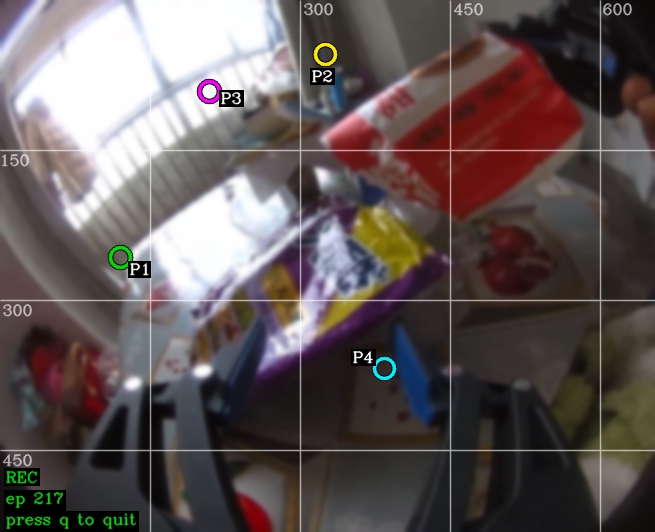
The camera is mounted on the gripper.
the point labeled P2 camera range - 1143 millimetres
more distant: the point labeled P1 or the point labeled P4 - the point labeled P1
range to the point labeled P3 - 1662 millimetres
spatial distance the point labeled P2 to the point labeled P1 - 2411 millimetres
